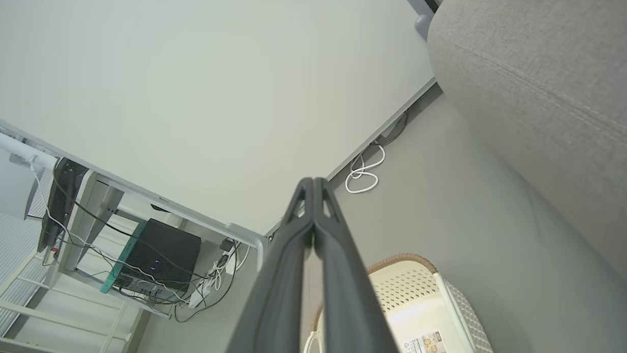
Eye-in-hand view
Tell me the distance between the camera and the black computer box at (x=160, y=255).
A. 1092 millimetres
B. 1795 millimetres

B

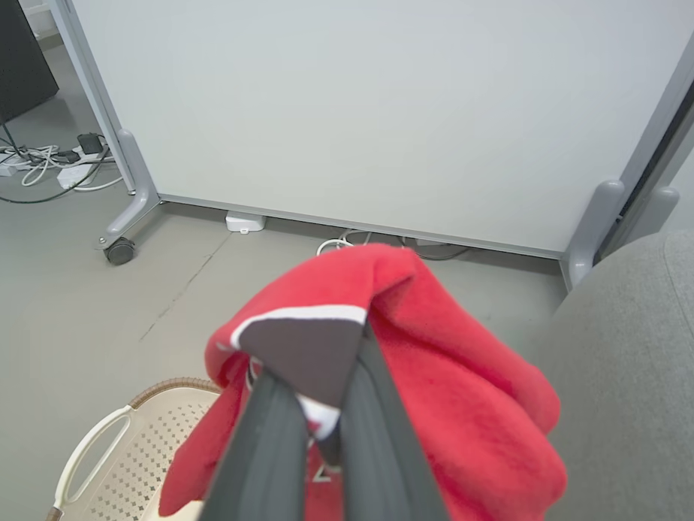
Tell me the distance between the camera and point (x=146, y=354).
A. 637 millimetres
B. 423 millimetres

A

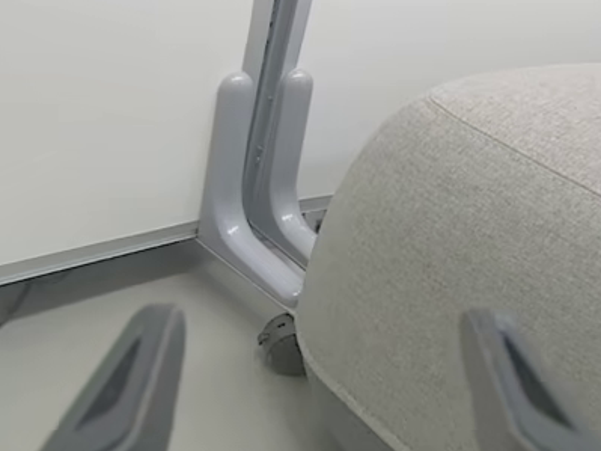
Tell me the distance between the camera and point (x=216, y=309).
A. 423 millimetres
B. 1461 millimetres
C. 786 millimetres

C

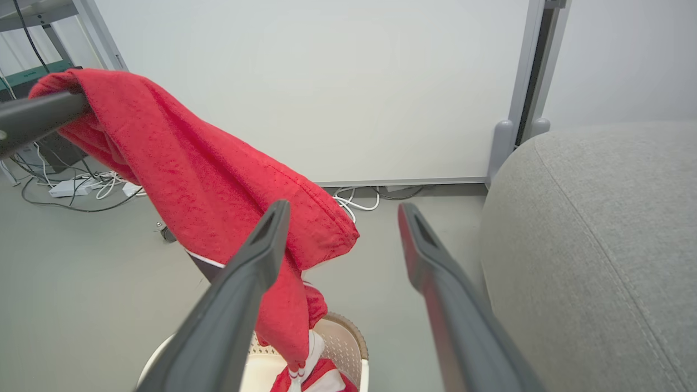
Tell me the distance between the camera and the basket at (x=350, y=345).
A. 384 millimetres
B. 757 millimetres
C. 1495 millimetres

A

